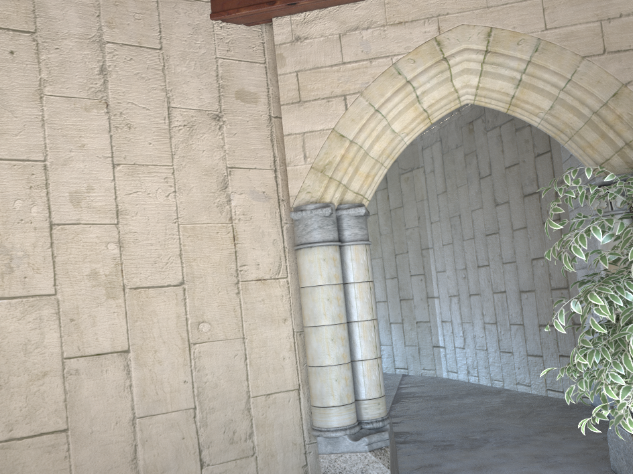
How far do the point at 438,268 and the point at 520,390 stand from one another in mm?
2090

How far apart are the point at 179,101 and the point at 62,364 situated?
1.58m

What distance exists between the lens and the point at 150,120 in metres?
3.33

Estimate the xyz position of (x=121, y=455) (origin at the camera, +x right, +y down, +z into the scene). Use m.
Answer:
(-1.00, 1.12, 2.98)

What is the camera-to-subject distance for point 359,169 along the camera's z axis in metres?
3.64

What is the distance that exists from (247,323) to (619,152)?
2.31m

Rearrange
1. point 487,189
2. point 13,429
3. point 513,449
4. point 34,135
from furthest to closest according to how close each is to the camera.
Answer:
point 487,189 → point 513,449 → point 34,135 → point 13,429

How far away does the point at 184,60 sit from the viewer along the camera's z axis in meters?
3.49

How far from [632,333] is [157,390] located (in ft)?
7.49

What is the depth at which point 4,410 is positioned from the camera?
275cm

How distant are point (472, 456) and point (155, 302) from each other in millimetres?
2500

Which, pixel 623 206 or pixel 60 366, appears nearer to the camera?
pixel 60 366

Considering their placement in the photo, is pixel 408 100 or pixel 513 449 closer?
pixel 408 100

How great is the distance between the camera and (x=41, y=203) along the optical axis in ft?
9.75

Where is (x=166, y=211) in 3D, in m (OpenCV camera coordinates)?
(-0.83, -0.14, 3.30)

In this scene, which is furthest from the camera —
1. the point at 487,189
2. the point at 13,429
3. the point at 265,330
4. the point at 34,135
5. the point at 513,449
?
the point at 487,189

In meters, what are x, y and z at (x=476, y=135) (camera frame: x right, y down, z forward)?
(1.87, -1.18, 7.03)

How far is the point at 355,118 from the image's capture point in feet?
11.6

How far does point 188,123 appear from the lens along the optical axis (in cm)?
344

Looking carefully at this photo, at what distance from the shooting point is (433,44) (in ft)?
11.4

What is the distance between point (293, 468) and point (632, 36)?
308 centimetres

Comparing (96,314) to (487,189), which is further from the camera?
(487,189)

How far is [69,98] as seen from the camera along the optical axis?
10.2 feet
